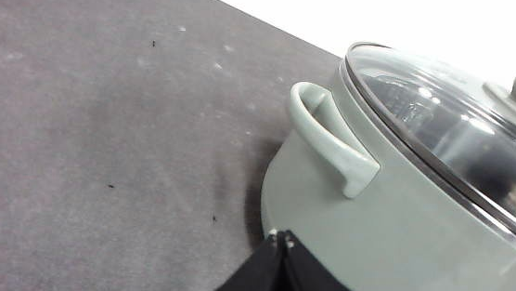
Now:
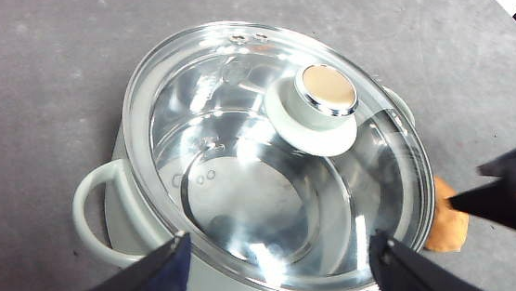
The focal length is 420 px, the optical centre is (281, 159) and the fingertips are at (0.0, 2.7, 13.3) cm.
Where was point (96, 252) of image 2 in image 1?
[319, 143]
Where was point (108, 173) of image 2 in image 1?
[315, 96]
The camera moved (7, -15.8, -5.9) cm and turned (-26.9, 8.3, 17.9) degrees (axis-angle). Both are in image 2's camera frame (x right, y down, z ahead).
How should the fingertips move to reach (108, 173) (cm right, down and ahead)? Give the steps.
In image 1: (315, 96)
Lens distortion: small
Corrected for the turn = (315, 96) rotated by (26.9, -8.3, -17.9) degrees = (193, -136)
Disparity in y = -136 - 173 = -309 px
Pixels from centre = -136 - 159 = -295 px
Depth = (focal length × move down - pixels from centre × move ahead) / disparity = (420 × (-15.8) - (-295) × (-5.9)) / (-309) = (-6636 - 1740.5) / (-309) = -8376.5 / (-309) = 27.1 cm
Right of the camera = (x - centre x) × depth / focal length = (108 - 281) × 27.1 / 420 = -11.2 cm
Down from the camera = (y - centre y) × depth / focal length = (173 - 159) × 27.1 / 420 = 0.9 cm
Offset = (right, down, depth) - fingertips = (-11.2, 0.9, 27.1) - (0.0, 2.7, 13.3) = (-11.2, -1.8, 13.8) cm
Would closing now pinch that exact spot? no
